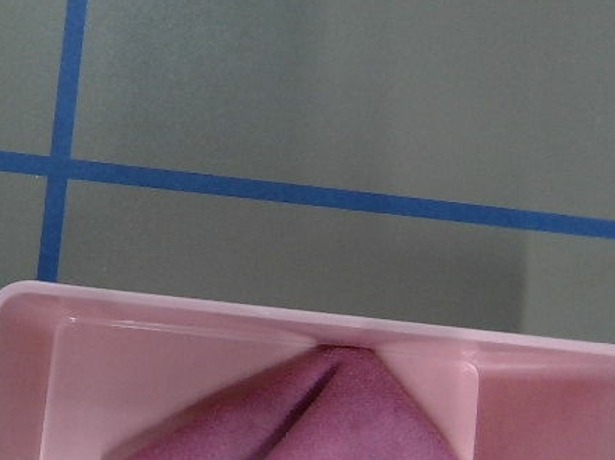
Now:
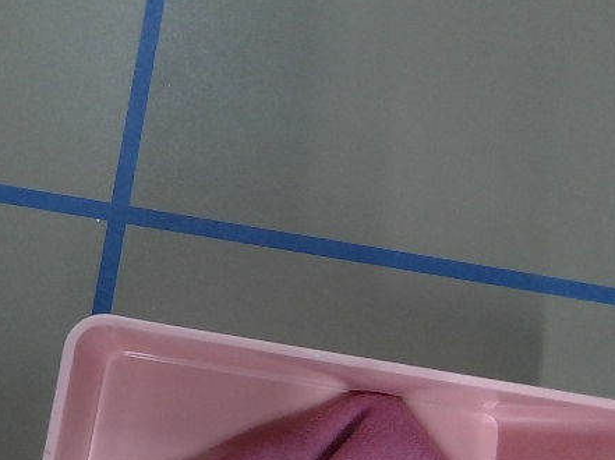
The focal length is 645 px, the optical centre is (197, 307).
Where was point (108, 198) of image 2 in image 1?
[46, 152]
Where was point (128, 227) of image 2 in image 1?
[71, 182]
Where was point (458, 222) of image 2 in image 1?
[430, 157]
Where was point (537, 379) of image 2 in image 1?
[519, 321]
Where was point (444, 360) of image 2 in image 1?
[419, 307]
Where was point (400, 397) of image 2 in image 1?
[372, 350]
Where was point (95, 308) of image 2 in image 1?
[39, 273]
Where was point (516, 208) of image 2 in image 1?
[494, 138]
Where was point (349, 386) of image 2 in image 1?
[317, 341]
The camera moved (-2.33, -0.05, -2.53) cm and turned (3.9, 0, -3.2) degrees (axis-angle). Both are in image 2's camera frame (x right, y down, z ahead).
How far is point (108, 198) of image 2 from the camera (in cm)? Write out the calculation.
Same point in image 1: (46, 152)
Lens distortion: small
Without the rotation = (46, 152) rotated by (-3.9, 0, 3.2) degrees = (56, 190)
Shift in x = 56 - 108 = -52 px
Pixels from centre = 56 - 197 = -141 px
Depth = (focal length * move right - pixels from centre * move ahead) / shift = (645 * (-2.33) - (-141) * (-2.53)) / (-52) = (-1502.85 - 356.73) / (-52) = -1859.58 / (-52) = 35.8 cm
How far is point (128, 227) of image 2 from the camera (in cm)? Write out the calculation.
Same point in image 1: (71, 182)
Lens distortion: small
Without the rotation = (71, 182) rotated by (-3.9, 0, 3.2) degrees = (78, 220)
Shift in x = 78 - 128 = -50 px
Pixels from centre = 78 - 197 = -119 px
Depth = (focal length * move right - pixels from centre * move ahead) / shift = (645 * (-2.33) - (-119) * (-2.53)) / (-50) = (-1502.85 - 301.07) / (-50) = -1803.92 / (-50) = 36.1 cm
